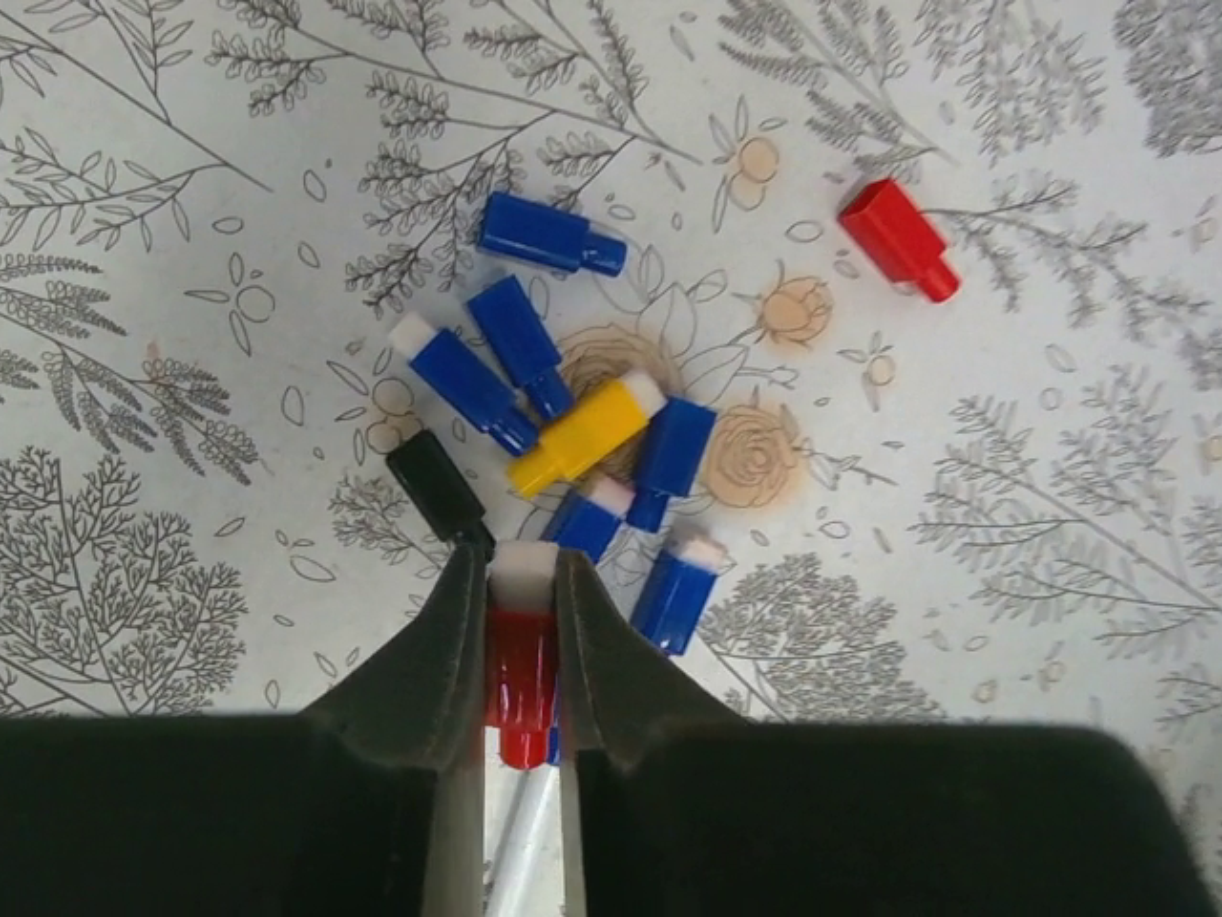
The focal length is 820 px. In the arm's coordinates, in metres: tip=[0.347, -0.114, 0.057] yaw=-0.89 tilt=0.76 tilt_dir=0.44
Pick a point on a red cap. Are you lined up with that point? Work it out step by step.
Red cap: pixel (520, 673)
Where the gripper would land if lowered straight down: (492, 521)
Offset right in the image ≈ -0.007 m (measured parallel to the ground, though from here the point appears right of the landing spot)
Offset up in the image ≈ -0.010 m
Image right, in the arm's axes = (cos(yaw), sin(yaw)) = (cos(-0.89), sin(-0.89)) = (0.629, -0.777)
Image up, in the arm's axes = (-sin(yaw), cos(yaw)) = (0.777, 0.629)
Move = offset right * image right + offset up * image up = -0.007 * (0.629, -0.777) + (-0.010) * (0.777, 0.629) = (-0.012, -0.001) m
Goal = tip + move = (0.347, -0.114) + (-0.012, -0.001) = (0.335, -0.115) m
Distance to move = sqrt((-0.012)^2 + (-0.001)^2) = 0.012 m
Lined up (within 0.02 m)? 0.012 < 0.02, so yes
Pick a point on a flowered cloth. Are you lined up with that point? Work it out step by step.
Flowered cloth: pixel (16, 383)
Where the gripper would land if lowered straight down: (492, 521)
Offset right in the image ≈ -0.103 m
Offset up in the image ≈ 0.033 m
Image right, in the arm's axes = (cos(yaw), sin(yaw)) = (cos(-0.89), sin(-0.89)) = (0.629, -0.777)
Image up, in the arm's axes = (-sin(yaw), cos(yaw)) = (0.777, 0.629)
Move = offset right * image right + offset up * image up = -0.103 * (0.629, -0.777) + 0.033 * (0.777, 0.629) = (-0.039, 0.101) m
Goal = tip + move = (0.347, -0.114) + (-0.039, 0.101) = (0.308, -0.013) m
Distance to move = sqrt((-0.039)^2 + 0.101^2) = 0.108 m
Lined up (within 0.02 m)? 0.108 >= 0.02, so no
